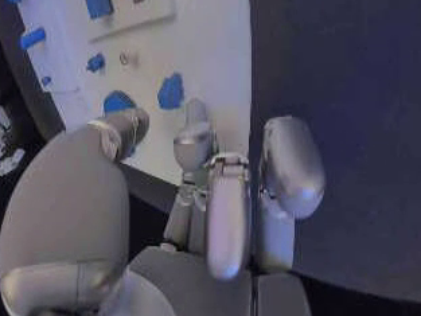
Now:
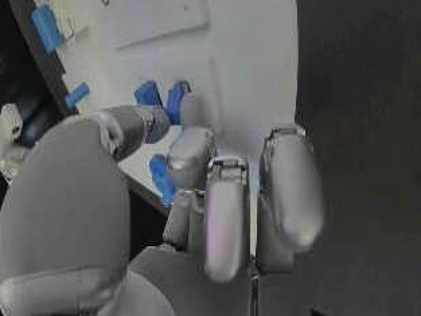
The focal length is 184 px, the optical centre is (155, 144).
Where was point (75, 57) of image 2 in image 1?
[35, 1]
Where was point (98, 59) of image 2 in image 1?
out of view
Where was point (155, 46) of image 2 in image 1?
out of view
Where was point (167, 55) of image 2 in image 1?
out of view
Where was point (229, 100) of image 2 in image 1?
out of view
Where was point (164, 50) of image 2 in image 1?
out of view
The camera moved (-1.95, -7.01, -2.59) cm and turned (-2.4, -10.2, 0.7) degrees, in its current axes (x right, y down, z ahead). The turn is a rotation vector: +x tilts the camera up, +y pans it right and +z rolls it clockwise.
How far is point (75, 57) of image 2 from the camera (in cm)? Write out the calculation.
Same point in image 1: (35, 1)
Lens distortion: too large to triangulate
Depth by eye ≈ 25.9 cm
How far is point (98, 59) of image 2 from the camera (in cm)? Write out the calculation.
Same point in image 1: out of view, so can't triangulate
Depth by eye ≈ 21.4 cm
